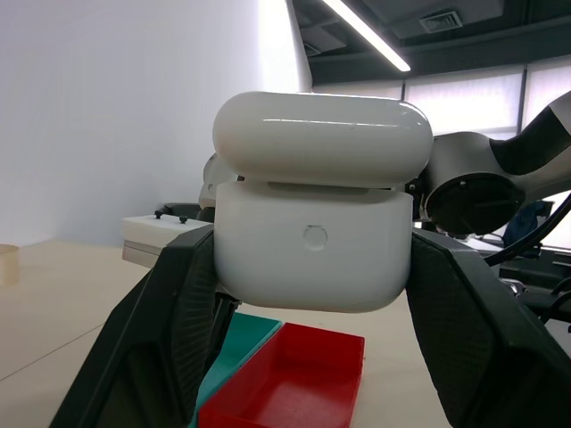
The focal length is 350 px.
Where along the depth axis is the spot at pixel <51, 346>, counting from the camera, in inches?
about 13.9 in

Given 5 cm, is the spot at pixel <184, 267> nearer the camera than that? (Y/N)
N

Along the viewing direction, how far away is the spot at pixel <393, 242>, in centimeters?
about 8.4 cm

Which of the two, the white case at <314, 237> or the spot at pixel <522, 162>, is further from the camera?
the spot at pixel <522, 162>

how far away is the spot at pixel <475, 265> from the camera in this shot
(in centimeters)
about 7.1 cm

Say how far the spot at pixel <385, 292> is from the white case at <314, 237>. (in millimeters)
about 21 mm

